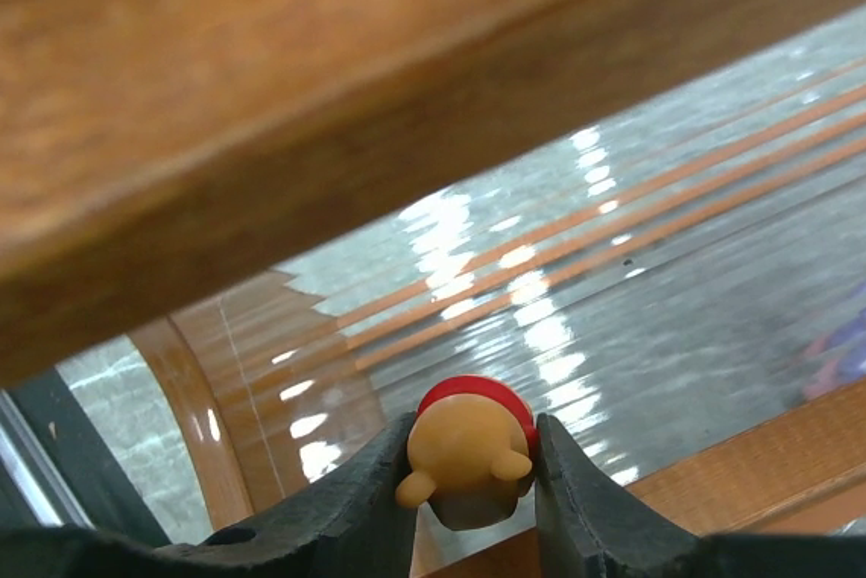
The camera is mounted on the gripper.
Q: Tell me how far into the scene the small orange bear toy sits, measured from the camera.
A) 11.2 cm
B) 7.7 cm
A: A)
